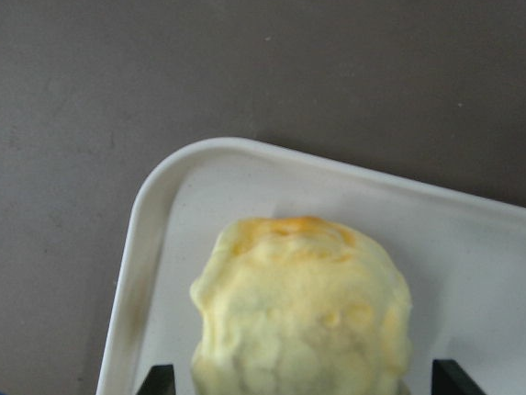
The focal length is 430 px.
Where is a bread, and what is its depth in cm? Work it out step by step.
Position in the image: (302, 300)
Edges: (203, 329), (407, 326)
Size in the image = √((407 - 203)² + (329 - 326)²) = 204 px
Physical size ≈ 6.0 cm
Distance = focal length × physical size / size in the image = 430 × 6.0 / 204 = 12.6 cm
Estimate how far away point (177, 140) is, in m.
0.15
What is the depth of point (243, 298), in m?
0.12
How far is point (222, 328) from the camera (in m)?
0.12
